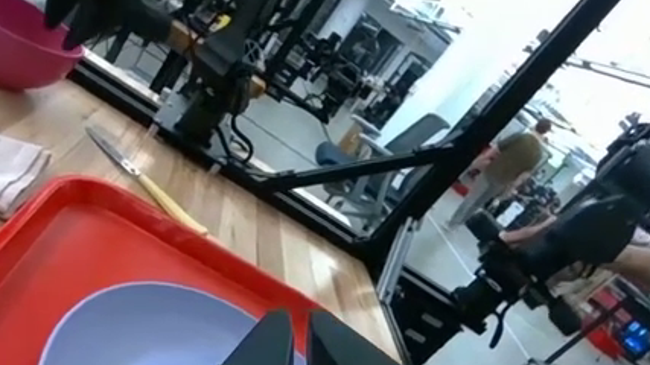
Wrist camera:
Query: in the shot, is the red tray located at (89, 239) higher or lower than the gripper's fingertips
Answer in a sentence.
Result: The red tray located at (89, 239) is higher in the shot.
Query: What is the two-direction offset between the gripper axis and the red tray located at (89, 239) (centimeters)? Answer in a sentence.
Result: The sideways and vertical offset from the gripper's axis to the red tray located at (89, 239) is 16.4cm to the left and 8.8cm down.
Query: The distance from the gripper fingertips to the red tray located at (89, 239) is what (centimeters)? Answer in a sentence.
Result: The red tray located at (89, 239) lies roughly 37.4cm from the fingertips.
